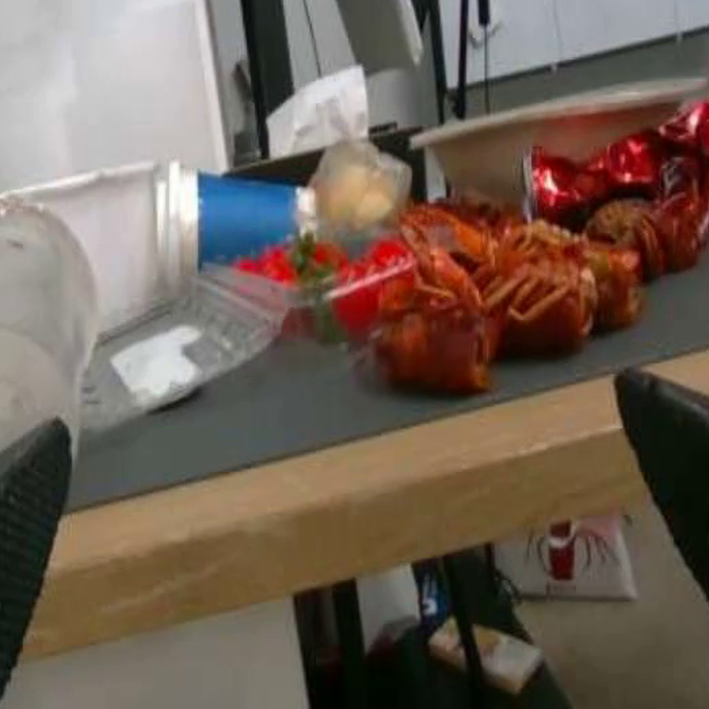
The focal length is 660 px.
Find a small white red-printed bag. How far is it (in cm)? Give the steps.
Position in the image: (579, 560)
Opposite edges: (504, 574), (627, 556)
Size in pixels = sqrt((627 - 504)**2 + (574 - 556)**2) = 124 px
Actual size ~ 25.1 cm
Distance from the camera = focal length * actual size / size in pixels = 660 * 25.1 / 124 = 133.6 cm
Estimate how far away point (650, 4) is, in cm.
254.9
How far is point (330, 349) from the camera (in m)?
0.324
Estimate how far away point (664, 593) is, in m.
1.402
